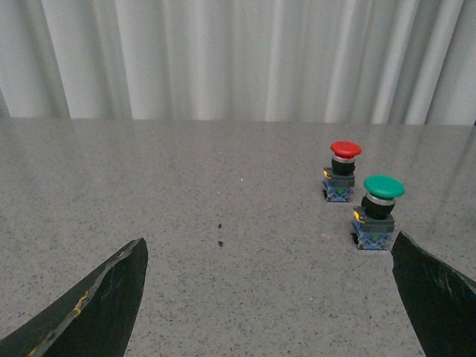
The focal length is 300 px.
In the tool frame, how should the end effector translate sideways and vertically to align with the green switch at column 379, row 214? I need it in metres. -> 0.137 m to the right / 0.110 m down
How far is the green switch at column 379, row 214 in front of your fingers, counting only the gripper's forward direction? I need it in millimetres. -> 168 mm
